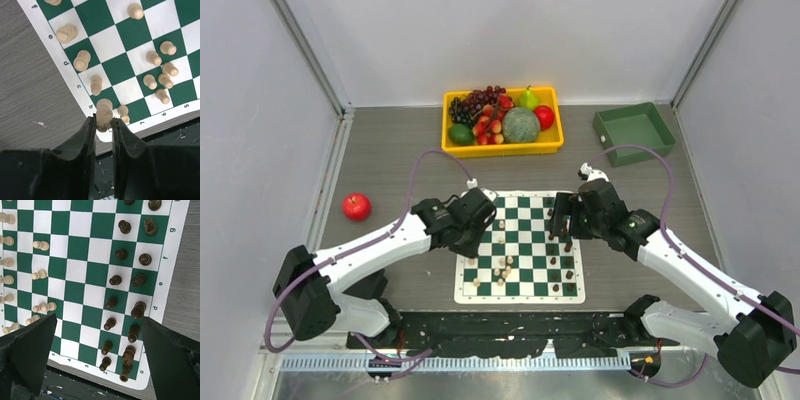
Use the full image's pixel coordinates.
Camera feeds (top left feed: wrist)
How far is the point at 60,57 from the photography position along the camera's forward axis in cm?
22.3

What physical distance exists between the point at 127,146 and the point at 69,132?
0.696 feet

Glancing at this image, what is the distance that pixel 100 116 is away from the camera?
0.151m

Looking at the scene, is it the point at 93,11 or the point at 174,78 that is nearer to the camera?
the point at 93,11

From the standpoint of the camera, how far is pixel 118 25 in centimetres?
20.4

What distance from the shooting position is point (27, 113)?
0.264 metres

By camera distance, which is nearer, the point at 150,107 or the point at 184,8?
the point at 184,8

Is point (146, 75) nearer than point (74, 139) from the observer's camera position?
No

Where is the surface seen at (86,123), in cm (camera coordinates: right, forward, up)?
(-1.0, 12.3, -1.7)

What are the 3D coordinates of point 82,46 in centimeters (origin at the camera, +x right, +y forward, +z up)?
(-2.3, 21.6, 6.9)

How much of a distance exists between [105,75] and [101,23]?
0.067 m

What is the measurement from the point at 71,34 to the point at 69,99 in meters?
0.106

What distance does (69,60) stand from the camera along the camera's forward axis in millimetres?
225

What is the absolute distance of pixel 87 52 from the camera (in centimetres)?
21.3

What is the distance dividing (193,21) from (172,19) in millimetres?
27

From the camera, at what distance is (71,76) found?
235 millimetres

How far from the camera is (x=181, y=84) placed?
0.235 metres

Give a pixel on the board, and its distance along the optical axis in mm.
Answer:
(135, 33), 207 mm
